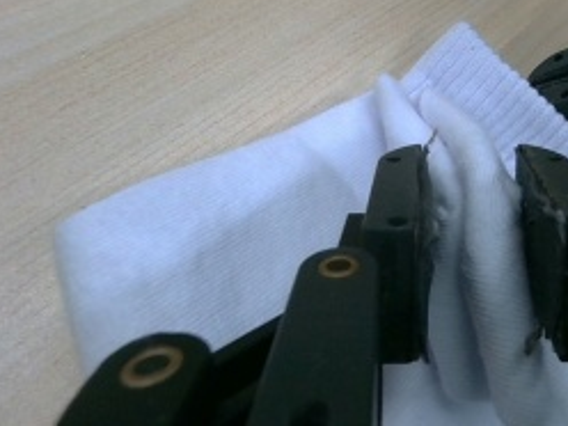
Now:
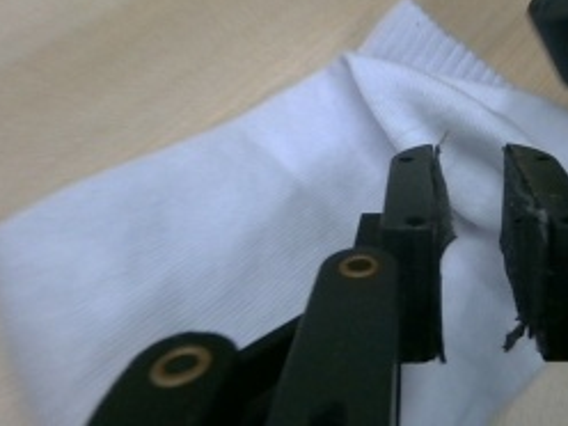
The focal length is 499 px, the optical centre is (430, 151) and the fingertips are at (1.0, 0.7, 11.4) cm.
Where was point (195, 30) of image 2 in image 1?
[255, 34]
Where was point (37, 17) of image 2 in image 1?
[106, 9]
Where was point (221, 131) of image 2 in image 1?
[279, 137]
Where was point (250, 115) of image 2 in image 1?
[307, 124]
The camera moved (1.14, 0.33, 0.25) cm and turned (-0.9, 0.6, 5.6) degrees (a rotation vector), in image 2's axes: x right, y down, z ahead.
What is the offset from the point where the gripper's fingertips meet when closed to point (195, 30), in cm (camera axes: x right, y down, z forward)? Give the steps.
Same point in image 1: (255, 34)
Lens distortion: small
With the camera's turn undone = (255, 34) rotated by (0.9, -0.6, -5.6) degrees = (237, 43)
Disparity in x = 237 - 195 = 42 px
Pixels from centre = 237 - 430 = -193 px
Depth = (focal length * move right - pixels from centre * move ahead) / disparity = (499 * 1.14 - (-193) * 0.25) / 42 = (568.86 - (-48.25)) / 42 = 617.11 / 42 = 14.7 cm
Right of the camera = (x - centre x) * depth / focal length = (195 - 430) * 14.7 / 499 = -6.9 cm
Down from the camera = (y - centre y) * depth / focal length = (30 - 151) * 14.7 / 499 = -3.6 cm
From the fingertips = (right, down, depth) - fingertips = (-6.9, -3.6, 14.7) - (1.0, 0.7, 11.4) = (-7.9, -4.3, 3.3) cm
Would the fingertips close on that exact spot? no
